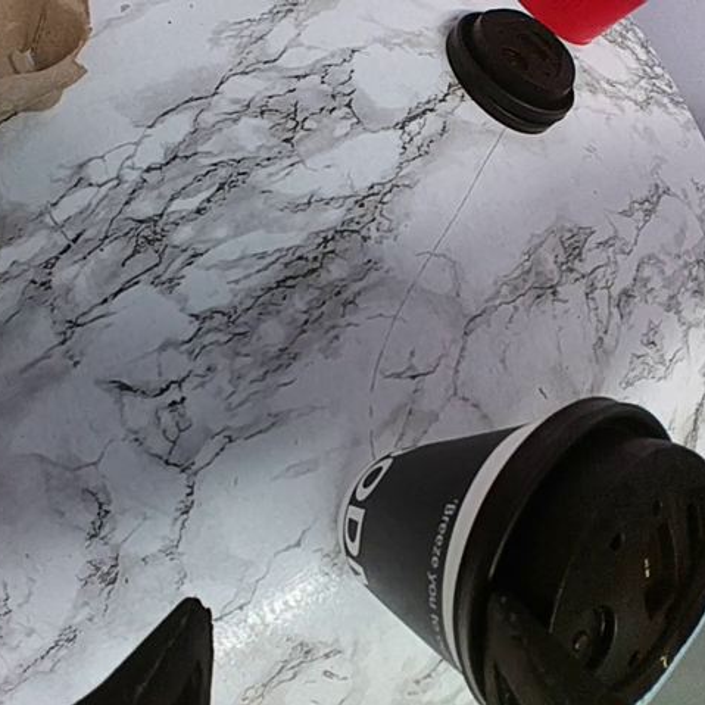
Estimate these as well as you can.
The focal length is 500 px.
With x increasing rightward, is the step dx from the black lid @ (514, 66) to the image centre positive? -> no
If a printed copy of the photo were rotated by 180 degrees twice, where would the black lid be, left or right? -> right
